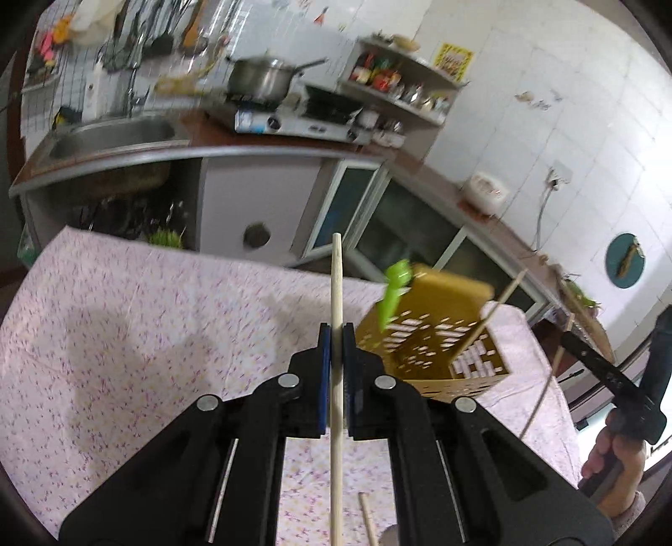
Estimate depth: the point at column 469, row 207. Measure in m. 1.206
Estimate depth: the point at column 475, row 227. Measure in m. 1.022
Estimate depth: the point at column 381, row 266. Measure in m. 1.501
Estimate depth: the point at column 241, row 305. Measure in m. 0.305
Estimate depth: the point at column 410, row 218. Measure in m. 1.294
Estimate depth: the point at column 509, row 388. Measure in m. 0.364
